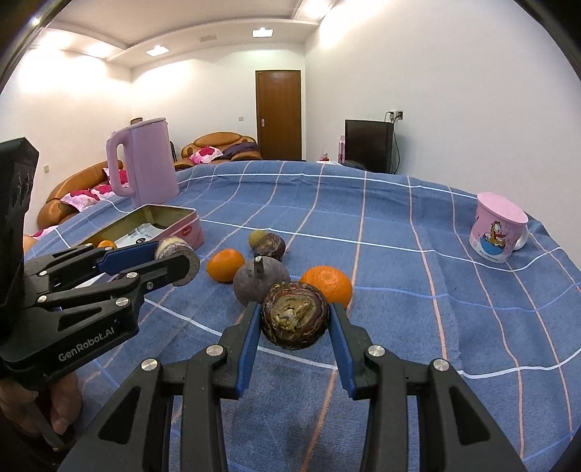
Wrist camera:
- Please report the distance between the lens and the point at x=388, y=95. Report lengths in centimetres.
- 135.7 centimetres
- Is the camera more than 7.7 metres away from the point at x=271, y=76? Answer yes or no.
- no
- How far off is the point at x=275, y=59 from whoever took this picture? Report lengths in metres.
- 3.095 metres
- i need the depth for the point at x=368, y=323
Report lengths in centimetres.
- 17.5 centimetres
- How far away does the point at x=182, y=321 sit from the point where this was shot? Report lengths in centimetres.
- 17.7 centimetres
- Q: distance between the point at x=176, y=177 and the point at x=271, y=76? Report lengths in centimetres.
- 417.5 centimetres
